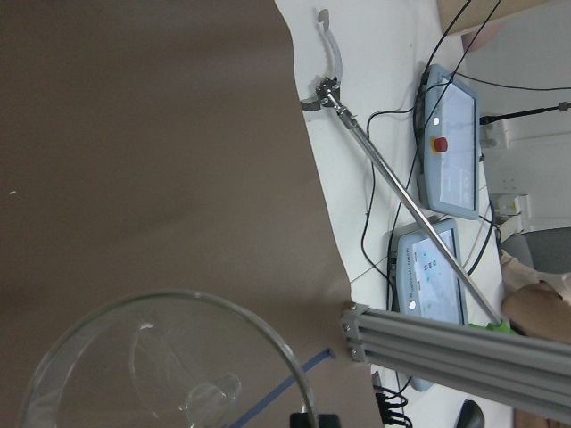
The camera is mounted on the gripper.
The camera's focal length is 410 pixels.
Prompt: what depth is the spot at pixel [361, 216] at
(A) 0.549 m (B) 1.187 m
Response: (A) 0.549 m

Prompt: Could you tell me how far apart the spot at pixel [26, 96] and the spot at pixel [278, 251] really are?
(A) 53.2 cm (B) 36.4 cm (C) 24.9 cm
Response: (C) 24.9 cm

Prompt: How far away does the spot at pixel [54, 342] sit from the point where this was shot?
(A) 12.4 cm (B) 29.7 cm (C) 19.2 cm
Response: (B) 29.7 cm

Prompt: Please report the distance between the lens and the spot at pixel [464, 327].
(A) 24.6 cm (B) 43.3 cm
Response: (B) 43.3 cm

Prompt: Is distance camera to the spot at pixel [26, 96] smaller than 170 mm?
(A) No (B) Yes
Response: (A) No

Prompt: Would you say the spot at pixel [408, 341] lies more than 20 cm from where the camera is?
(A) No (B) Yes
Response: (B) Yes

